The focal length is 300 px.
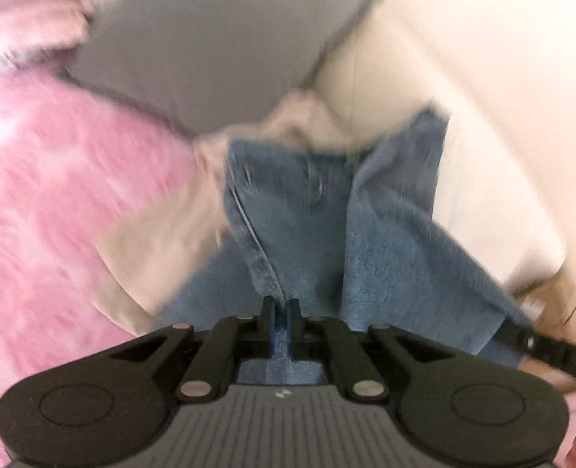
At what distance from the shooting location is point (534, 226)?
37.6 centimetres

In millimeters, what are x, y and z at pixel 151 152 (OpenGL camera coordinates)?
(-188, 113, -366)

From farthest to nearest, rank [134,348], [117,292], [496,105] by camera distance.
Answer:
[496,105] → [117,292] → [134,348]

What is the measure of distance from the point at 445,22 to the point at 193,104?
0.540 meters

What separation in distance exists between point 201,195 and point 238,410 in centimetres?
30.9

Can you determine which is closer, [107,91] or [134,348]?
[134,348]

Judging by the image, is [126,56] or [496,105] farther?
[496,105]

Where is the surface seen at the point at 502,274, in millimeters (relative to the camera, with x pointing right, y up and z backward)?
(371, -69, -408)

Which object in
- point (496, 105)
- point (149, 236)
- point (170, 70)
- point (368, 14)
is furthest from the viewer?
point (496, 105)

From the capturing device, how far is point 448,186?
1.335 feet

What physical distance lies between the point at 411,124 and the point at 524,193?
245mm

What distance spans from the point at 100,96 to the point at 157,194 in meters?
0.217

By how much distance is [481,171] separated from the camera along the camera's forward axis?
1.280 ft

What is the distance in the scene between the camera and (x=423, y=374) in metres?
0.062

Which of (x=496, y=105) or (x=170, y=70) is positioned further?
(x=496, y=105)

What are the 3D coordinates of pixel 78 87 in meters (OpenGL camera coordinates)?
(-0.340, 0.239, -0.346)

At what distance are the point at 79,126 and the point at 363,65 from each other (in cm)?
44.6

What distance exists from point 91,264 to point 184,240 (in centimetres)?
11.2

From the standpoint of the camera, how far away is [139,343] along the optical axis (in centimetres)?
7.8

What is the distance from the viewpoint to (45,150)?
28.4cm

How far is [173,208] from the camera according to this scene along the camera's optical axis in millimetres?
333

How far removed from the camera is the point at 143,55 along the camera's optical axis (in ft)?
1.087

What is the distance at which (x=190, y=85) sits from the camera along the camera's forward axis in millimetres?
348
